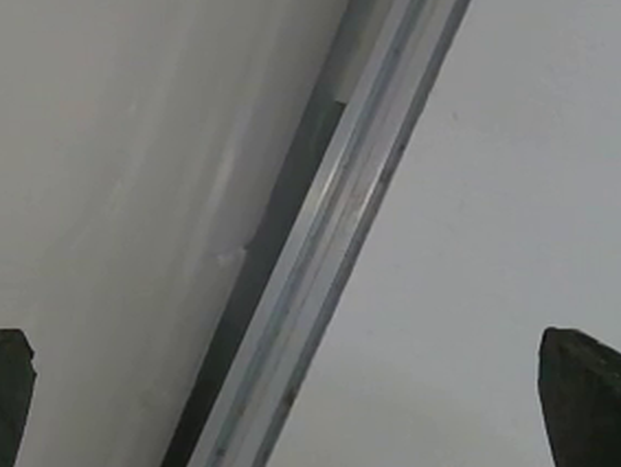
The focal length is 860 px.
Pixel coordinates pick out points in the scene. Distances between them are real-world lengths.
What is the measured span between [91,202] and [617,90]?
23.4cm

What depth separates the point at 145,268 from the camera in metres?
0.42

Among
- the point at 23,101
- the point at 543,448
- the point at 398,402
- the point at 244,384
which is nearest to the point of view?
the point at 23,101

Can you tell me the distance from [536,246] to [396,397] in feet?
0.30

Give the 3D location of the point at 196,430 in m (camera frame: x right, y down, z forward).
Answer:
(-0.064, 0.110, 0.477)

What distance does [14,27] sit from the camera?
12.02 inches

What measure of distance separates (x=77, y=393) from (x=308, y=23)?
231mm

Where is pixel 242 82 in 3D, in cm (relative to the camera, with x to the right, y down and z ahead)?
(-3.5, -7.7, 43.9)

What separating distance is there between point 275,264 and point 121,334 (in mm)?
103

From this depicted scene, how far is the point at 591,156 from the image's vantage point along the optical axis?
0.38 metres

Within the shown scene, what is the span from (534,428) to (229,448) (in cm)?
16.4

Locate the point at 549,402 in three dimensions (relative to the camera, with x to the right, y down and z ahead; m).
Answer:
(0.040, 0.028, 0.144)

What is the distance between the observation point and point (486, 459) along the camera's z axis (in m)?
0.37

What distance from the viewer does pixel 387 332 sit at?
0.40m

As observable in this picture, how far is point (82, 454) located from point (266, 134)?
194 millimetres

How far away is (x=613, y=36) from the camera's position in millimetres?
383

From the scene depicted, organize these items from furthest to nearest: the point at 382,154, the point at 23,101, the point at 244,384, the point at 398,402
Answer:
the point at 244,384 > the point at 382,154 > the point at 398,402 > the point at 23,101

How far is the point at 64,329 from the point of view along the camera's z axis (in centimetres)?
38.2

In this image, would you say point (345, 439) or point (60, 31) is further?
point (345, 439)

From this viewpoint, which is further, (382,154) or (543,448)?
(382,154)

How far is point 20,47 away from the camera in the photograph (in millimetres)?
310

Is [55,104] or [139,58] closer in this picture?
[55,104]

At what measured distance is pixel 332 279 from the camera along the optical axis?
42.1cm
